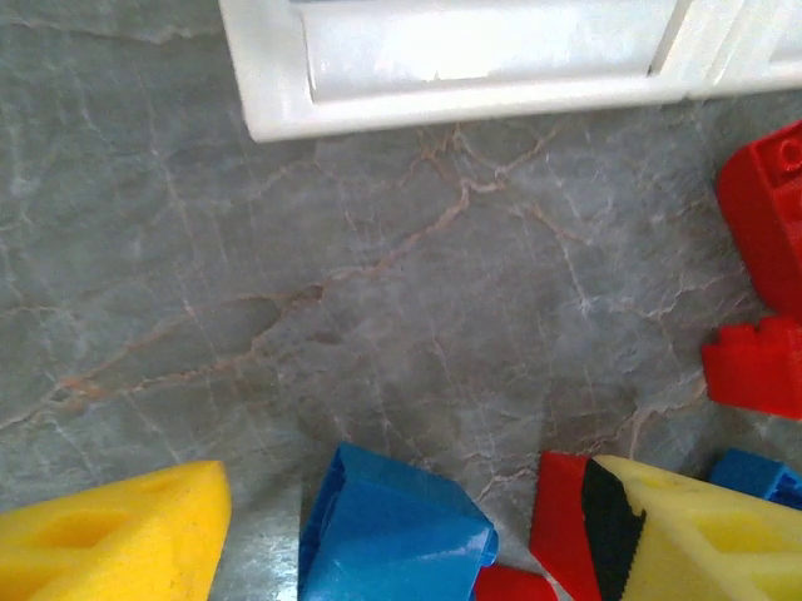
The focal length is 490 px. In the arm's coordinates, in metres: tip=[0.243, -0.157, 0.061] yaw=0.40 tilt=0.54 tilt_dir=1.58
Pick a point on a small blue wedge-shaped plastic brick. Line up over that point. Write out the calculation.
Small blue wedge-shaped plastic brick: at (390, 532)
Going straight down, the gripper lands at: (363, 428)
Gap right in the picture ≈ 0.002 m
Gap up in the picture ≈ -0.018 m
Picture right, in the arm's axes = (cos(yaw), sin(yaw)) = (cos(0.40), sin(0.40)) = (0.921, 0.389)
Picture up, in the arm's axes = (-sin(yaw), cos(yaw)) = (-0.389, 0.921)
Move = gap right * picture right + gap up * picture up = 0.002 * (0.921, 0.389) + (-0.018) * (-0.389, 0.921) = (0.009, -0.016) m
Goal = tip + move = (0.243, -0.157) + (0.009, -0.016) = (0.252, -0.173) m
Length of the move = sqrt(0.009^2 + (-0.016)^2) = 0.018 m
Lined up before moving (within 0.02 m)? 0.018 < 0.02, so yes
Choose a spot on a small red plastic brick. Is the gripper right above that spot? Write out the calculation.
Small red plastic brick: at (563, 507)
Going straight down, the gripper lands at: (363, 428)
Gap right in the picture ≈ 0.053 m
Gap up in the picture ≈ -0.021 m
Picture right, in the arm's axes = (cos(yaw), sin(yaw)) = (cos(0.40), sin(0.40)) = (0.921, 0.389)
Picture up, in the arm's axes = (-sin(yaw), cos(yaw)) = (-0.389, 0.921)
Move = gap right * picture right + gap up * picture up = 0.053 * (0.921, 0.389) + (-0.021) * (-0.389, 0.921) = (0.057, 0.001) m
Goal = tip + move = (0.243, -0.157) + (0.057, 0.001) = (0.300, -0.156) m
Length of the move = sqrt(0.057^2 + 0.001^2) = 0.057 m
Lined up (within 0.02 m)? 0.057 >= 0.02, so no
